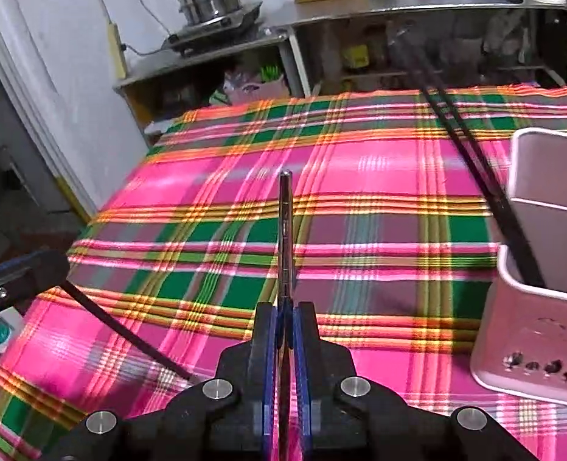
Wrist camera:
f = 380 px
Q: Has the point at (499,185) got more than 7.9 inches of space between it and the camera?
A: no
Q: Please identify which of the point at (304,3) and the point at (505,135) is nearest the camera.
A: the point at (505,135)
Q: What's the distance to the point at (201,317) from the camera position, in inches?
A: ~12.9 inches
Q: How far is the point at (205,98) from me, looking through this camera, in inches?
A: ~56.5 inches
Q: From where this photo was taken, how far away is the point at (379,65), in inches?
A: ~56.0 inches
Q: Estimate the camera's range to the point at (249,134). (Unit: inches)
A: ~22.7 inches
Q: I'd like to know the distance between the point at (505,135) and the point at (249,134). (Unit: inches)
A: ~14.9 inches
